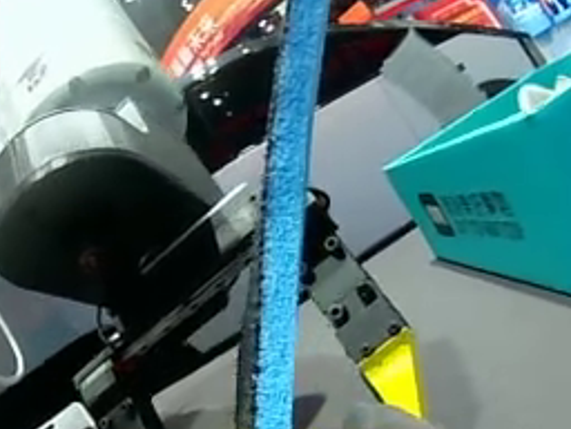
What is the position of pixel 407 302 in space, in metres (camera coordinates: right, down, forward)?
(0.145, 0.102, 0.541)

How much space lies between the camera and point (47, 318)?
8.120 ft

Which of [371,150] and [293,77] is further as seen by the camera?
[371,150]

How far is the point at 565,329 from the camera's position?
27.8cm

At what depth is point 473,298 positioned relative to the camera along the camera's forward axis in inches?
16.75

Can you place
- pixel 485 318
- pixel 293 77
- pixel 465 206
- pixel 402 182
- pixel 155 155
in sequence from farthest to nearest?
pixel 402 182
pixel 465 206
pixel 485 318
pixel 155 155
pixel 293 77

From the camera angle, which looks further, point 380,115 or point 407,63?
point 380,115

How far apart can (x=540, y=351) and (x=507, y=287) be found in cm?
13.1

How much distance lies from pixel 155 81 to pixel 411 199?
1.342ft

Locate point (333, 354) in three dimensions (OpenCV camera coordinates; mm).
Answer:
(56, 160, 529)

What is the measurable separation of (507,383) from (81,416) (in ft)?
7.13

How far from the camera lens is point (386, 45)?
2.60 meters

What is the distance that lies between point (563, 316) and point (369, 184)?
2348 mm

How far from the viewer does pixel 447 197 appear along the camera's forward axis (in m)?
0.46

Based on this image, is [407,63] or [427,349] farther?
[407,63]

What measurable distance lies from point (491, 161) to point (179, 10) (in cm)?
653.7

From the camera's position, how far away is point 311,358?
0.56 m

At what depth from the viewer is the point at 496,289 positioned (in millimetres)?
411

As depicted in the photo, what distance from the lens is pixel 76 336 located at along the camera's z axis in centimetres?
248.0

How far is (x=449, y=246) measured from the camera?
53.1cm

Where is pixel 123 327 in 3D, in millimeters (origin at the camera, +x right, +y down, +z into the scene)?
(-70, 48, 193)

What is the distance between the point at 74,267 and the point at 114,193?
0.04 m

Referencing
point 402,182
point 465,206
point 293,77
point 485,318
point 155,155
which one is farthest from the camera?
point 402,182
